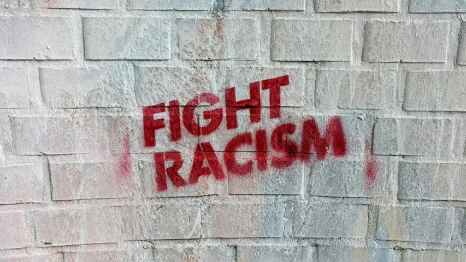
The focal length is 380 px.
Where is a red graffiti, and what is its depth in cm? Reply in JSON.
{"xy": [255, 141], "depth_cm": 103.2}
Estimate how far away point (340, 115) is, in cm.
102.3
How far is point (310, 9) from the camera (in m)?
0.986
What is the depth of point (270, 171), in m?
1.045
